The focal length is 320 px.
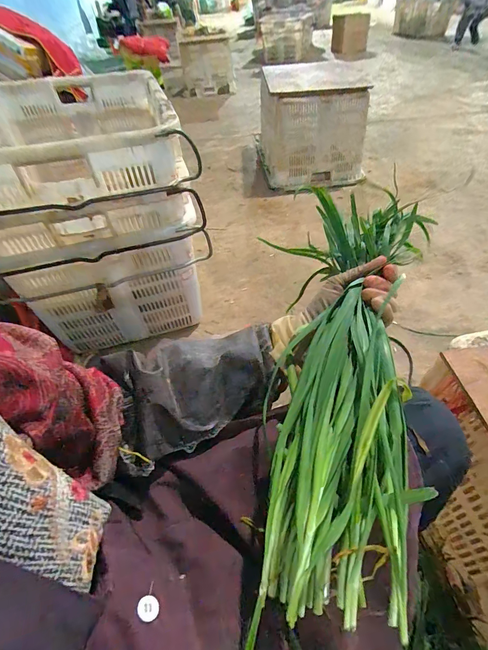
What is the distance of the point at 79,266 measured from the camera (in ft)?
2.426

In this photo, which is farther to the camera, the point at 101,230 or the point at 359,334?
the point at 101,230

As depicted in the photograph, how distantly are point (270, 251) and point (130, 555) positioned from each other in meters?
1.111

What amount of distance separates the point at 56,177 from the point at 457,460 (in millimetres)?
736

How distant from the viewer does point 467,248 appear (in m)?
1.153

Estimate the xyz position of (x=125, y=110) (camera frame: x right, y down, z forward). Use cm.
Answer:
(-38.1, -69.1, 110.0)

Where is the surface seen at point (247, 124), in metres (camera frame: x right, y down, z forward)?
(0.028, -1.358, 2.255)

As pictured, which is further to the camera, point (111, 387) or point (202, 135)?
point (202, 135)

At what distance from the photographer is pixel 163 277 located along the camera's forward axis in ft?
2.678

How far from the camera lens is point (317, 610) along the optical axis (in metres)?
0.221

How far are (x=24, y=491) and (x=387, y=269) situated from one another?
33.6 cm

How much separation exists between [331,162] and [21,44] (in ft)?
5.698

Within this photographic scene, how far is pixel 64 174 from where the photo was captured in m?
0.606

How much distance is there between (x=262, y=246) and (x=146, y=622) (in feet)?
3.766

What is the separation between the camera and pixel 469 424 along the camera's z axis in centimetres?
41.8

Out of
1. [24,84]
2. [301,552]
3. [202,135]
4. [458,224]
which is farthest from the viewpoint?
[202,135]

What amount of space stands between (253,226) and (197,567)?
1227mm

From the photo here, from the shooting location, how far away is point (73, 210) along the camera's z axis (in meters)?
0.637

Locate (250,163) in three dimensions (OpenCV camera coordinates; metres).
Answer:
(0.037, -0.809, 1.665)

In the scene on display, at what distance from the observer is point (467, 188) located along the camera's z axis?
57.14 inches

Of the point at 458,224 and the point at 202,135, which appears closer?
the point at 458,224

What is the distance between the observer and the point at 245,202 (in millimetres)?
1525

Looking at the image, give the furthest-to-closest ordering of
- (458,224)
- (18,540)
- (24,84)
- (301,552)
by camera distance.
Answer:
(458,224), (24,84), (301,552), (18,540)
